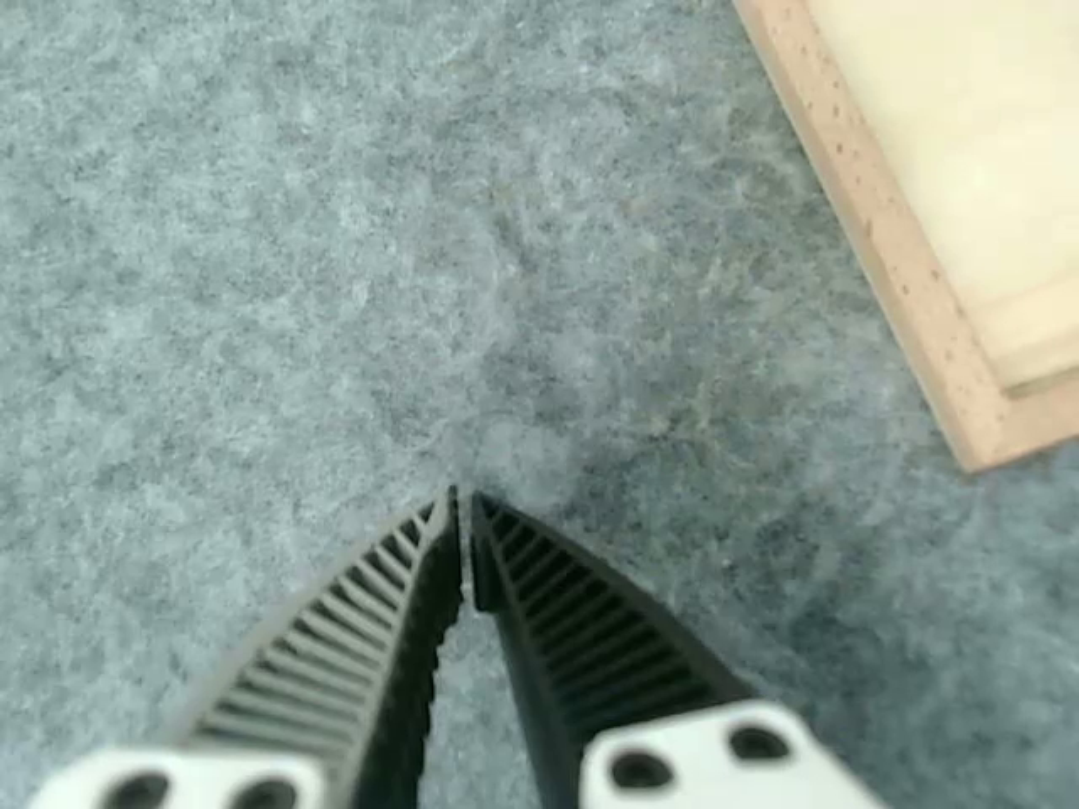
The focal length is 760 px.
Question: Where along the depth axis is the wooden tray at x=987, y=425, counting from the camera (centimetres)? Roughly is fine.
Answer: It's about 12 cm away.

